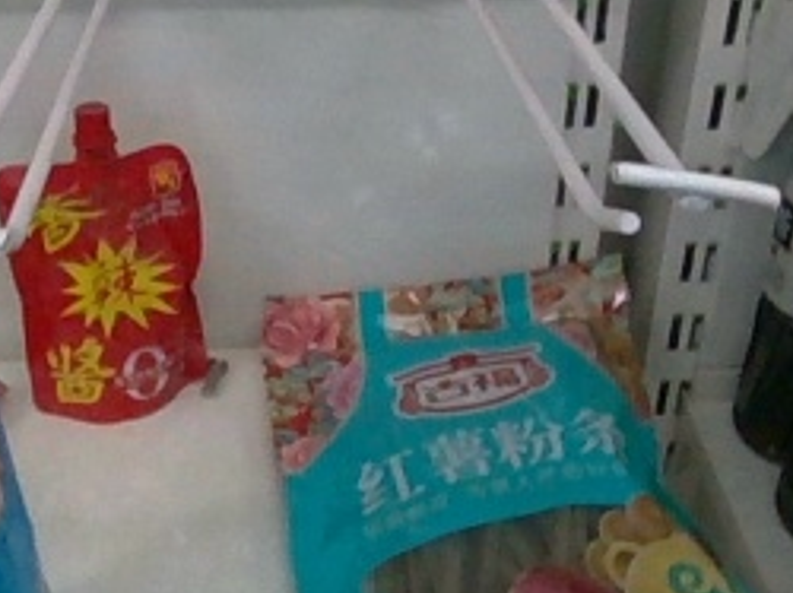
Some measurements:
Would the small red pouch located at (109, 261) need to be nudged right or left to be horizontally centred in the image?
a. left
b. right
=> b
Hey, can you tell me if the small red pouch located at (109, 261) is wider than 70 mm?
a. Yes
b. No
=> a
